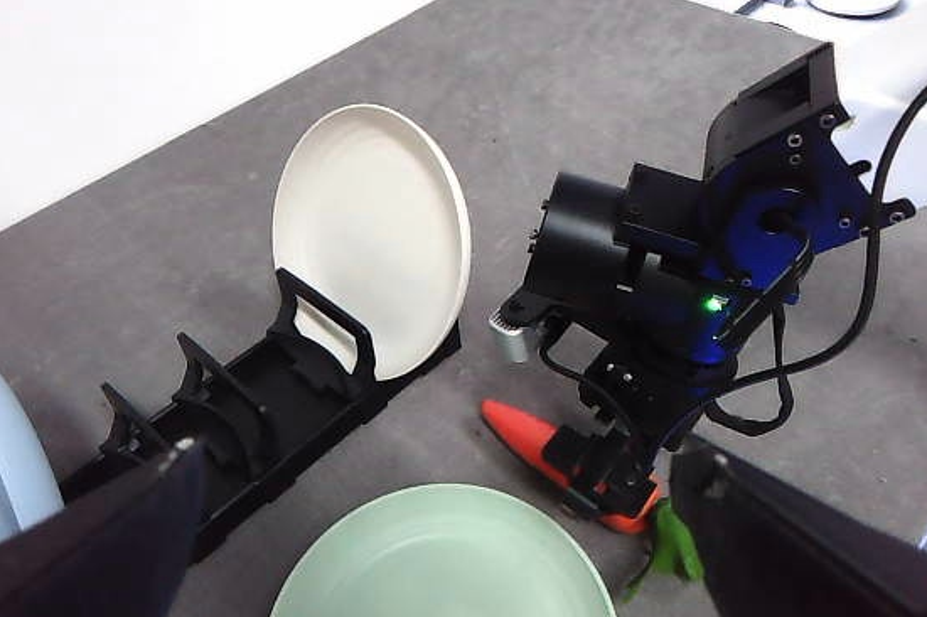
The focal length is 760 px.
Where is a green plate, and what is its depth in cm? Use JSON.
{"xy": [445, 597], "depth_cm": 46.2}
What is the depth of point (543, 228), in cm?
36.2
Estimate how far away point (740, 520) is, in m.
0.108
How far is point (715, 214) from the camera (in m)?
0.334
